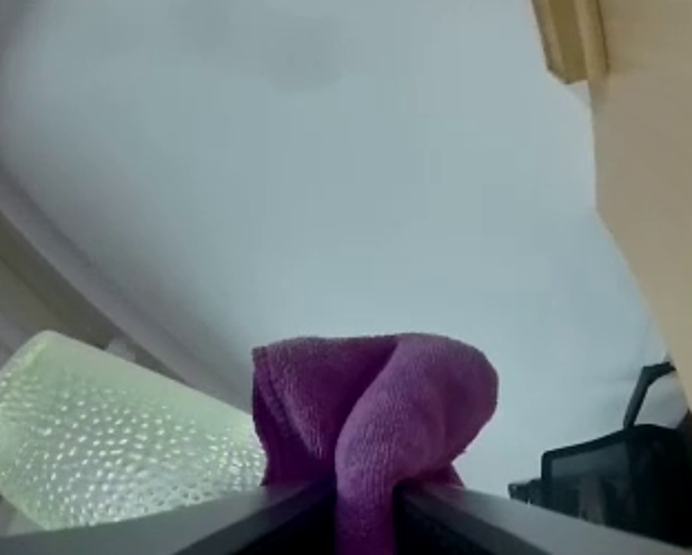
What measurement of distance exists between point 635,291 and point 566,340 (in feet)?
0.89

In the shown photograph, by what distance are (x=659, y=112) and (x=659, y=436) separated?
40.51 inches

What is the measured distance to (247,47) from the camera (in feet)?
1.98

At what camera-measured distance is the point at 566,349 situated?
0.97 meters

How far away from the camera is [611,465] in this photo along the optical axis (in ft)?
2.58

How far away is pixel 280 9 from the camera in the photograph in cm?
54.8

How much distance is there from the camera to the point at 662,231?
1.201ft

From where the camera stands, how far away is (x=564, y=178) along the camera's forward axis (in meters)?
0.64

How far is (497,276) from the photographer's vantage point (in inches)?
33.20

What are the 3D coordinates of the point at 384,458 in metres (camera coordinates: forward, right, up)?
(0.093, 0.011, -0.055)

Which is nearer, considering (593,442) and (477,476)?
(593,442)

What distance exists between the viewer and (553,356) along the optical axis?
39.68 inches

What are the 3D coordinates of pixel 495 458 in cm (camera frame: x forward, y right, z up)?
(163.9, 85.1, -102.8)

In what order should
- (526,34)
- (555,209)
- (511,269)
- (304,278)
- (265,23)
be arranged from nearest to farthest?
(526,34) < (265,23) < (555,209) < (511,269) < (304,278)

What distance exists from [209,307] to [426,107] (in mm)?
957

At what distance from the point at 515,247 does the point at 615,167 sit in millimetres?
322

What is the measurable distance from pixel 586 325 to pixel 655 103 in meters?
0.78

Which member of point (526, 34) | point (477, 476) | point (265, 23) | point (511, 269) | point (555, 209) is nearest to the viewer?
point (526, 34)

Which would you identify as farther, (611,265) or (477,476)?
(477,476)

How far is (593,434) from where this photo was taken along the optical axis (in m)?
1.32

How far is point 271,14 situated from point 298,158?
30.1 centimetres

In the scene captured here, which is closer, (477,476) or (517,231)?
(517,231)

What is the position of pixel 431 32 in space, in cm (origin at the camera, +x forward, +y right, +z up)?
(52.7, 14.4, 44.2)
